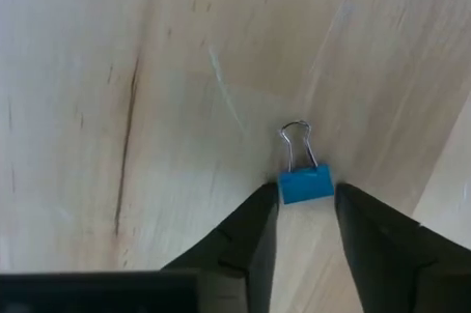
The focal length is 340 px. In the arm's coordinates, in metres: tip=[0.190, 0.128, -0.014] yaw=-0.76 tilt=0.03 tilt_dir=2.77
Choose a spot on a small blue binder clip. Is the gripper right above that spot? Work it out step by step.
Small blue binder clip: at (306, 182)
Going straight down, the gripper lands at: (315, 195)
Error right in the image ~ -0.003 m
Error up in the image ~ 0.009 m
Image right, in the arm's axes = (cos(yaw), sin(yaw)) = (cos(-0.76), sin(-0.76)) = (0.725, -0.689)
Image up, in the arm's axes = (-sin(yaw), cos(yaw)) = (0.689, 0.725)
Move = error right * image right + error up * image up = -0.003 * (0.725, -0.689) + 0.009 * (0.689, 0.725) = (0.004, 0.009) m
New position = tip + move = (0.190, 0.128) + (0.004, 0.009) = (0.194, 0.137) m
Length of the move = sqrt(0.004**2 + 0.009**2) = 0.010 m
Lined up (within 0.02 m)? 0.010 < 0.02, so yes
